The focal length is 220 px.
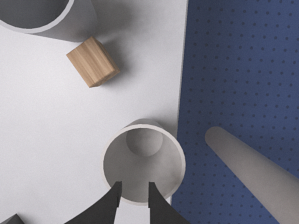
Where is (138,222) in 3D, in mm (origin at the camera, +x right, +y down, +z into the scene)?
(-15, 148, 293)

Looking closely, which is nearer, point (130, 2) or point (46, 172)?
point (130, 2)

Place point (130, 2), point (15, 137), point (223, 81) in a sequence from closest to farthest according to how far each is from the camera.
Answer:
1. point (130, 2)
2. point (15, 137)
3. point (223, 81)

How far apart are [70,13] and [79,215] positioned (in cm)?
13.3

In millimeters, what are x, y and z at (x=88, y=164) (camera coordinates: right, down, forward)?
(-77, 68, 280)

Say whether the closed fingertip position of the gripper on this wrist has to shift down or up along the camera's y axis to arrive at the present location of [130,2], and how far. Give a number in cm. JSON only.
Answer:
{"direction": "up", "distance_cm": 18.1}

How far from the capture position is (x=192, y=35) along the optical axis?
0.847 m

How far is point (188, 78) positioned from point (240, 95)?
0.725 ft

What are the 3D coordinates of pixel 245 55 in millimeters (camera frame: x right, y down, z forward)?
(378, -222, 859)

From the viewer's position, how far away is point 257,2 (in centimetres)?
83.1

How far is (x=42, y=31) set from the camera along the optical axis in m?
0.154

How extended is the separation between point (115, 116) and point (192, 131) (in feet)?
2.210

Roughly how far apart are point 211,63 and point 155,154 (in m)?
0.681

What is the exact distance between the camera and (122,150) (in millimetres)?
249

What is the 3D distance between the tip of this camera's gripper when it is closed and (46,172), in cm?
17.3

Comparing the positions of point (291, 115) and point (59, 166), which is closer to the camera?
point (59, 166)

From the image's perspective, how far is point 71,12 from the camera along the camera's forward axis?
156 millimetres

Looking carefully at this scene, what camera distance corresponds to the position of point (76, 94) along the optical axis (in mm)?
267

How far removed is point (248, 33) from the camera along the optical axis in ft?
2.779

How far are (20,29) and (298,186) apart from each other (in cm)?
47.5

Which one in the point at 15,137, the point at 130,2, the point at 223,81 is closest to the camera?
the point at 130,2

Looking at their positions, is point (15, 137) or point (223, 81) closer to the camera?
point (15, 137)

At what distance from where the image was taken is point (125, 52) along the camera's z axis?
0.853 ft

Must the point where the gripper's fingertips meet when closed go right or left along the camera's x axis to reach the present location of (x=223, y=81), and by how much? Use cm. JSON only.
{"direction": "right", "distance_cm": 30.7}

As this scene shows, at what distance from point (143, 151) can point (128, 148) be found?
0.064 feet

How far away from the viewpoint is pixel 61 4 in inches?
9.76

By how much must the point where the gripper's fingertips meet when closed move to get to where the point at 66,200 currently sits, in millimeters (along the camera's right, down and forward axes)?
(-98, 61, 126)
